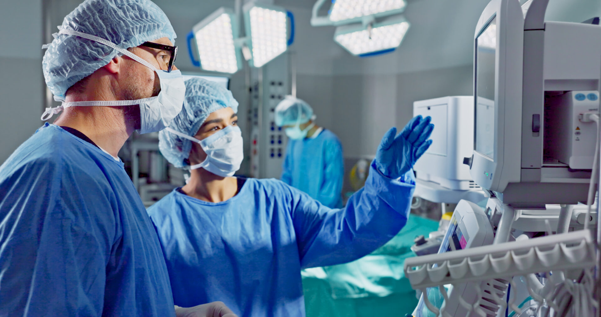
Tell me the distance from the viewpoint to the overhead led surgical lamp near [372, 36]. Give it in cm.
205.8 cm.
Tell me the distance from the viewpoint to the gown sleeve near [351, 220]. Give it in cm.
121.6 cm.
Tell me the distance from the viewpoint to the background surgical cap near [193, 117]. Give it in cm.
128.6 cm.
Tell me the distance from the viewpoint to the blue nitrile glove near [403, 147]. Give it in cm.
108.0 cm.
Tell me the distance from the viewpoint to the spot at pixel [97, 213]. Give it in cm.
80.4 cm.
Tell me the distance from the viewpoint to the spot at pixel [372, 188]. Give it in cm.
115.7 cm.
